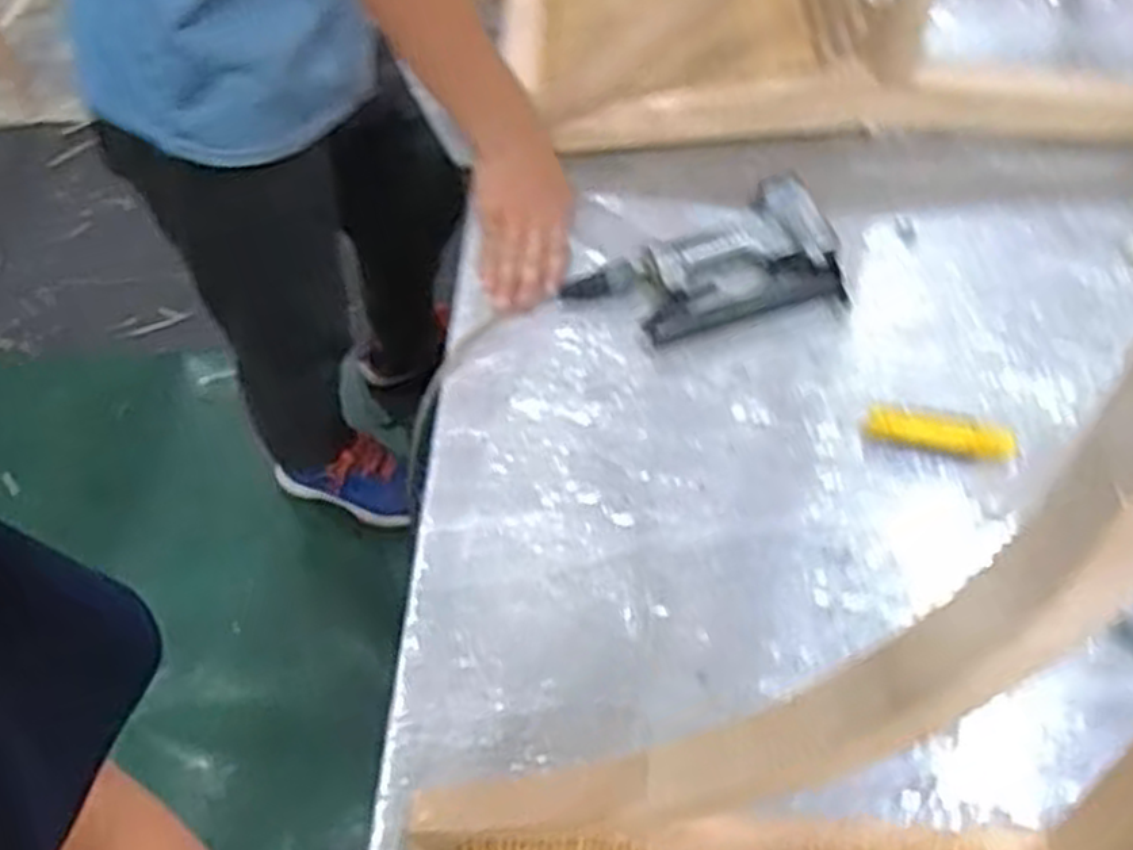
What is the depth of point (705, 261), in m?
0.933
